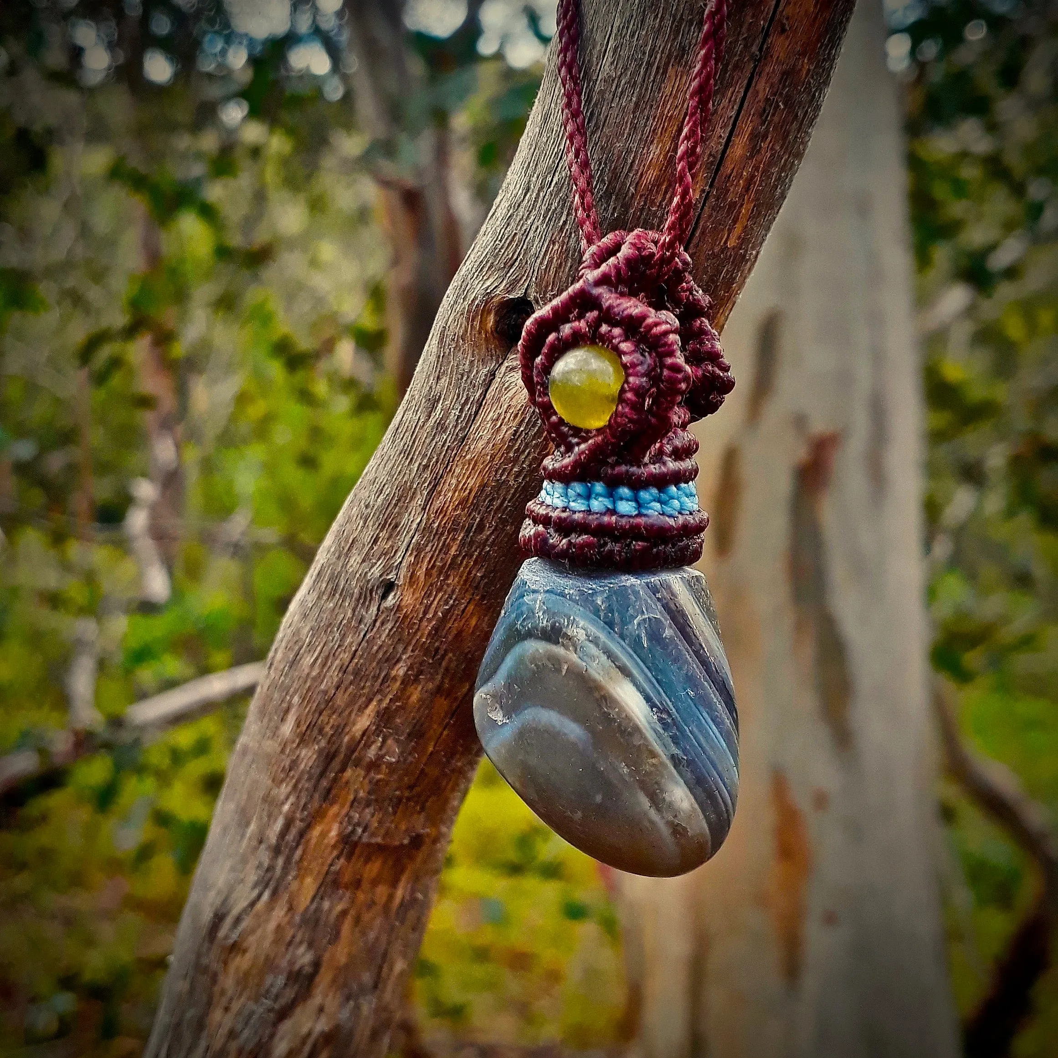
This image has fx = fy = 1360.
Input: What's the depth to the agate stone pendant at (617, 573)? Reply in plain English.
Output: Along the camera's viewing axis, the agate stone pendant at (617, 573) is 132 mm out.
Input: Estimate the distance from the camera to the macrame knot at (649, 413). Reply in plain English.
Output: As far as I can tell, the macrame knot at (649, 413) is 130 mm from the camera.
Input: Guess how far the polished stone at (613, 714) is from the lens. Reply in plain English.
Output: The range from the camera to the polished stone at (613, 714) is 128 mm.
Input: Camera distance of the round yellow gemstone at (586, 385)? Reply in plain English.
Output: The range from the camera to the round yellow gemstone at (586, 385) is 130 mm.
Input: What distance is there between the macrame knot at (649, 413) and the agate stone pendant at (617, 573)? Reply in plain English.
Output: The distance from the macrame knot at (649, 413) to the agate stone pendant at (617, 573) is 16 mm.
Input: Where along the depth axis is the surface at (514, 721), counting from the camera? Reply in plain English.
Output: Relative to the camera, the surface at (514, 721) sits at a depth of 133 mm.
